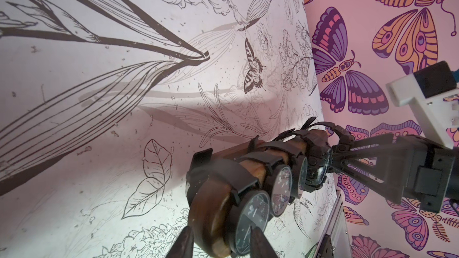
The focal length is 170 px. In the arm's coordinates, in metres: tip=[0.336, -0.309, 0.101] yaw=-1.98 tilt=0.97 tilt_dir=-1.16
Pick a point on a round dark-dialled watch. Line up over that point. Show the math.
Round dark-dialled watch: pixel (249, 216)
Going straight down, the gripper lands at: (221, 235)
Gap right in the image ≈ 0.015 m
Gap up in the image ≈ 0.009 m
Image right, in the arm's axes = (cos(yaw), sin(yaw)) = (cos(-1.98), sin(-1.98)) = (-0.398, -0.917)
Image up, in the arm's axes = (-sin(yaw), cos(yaw)) = (0.917, -0.398)
Move = gap right × image right + gap up × image up = 0.015 × (-0.398, -0.917) + 0.009 × (0.917, -0.398) = (0.002, -0.017) m
Goal = tip + move = (0.336, -0.309) + (0.002, -0.017) = (0.338, -0.326) m
Length of the move = √(0.002² + (-0.017)²) = 0.017 m
Already lined up (within 0.02 m)? 0.017 < 0.02, so yes
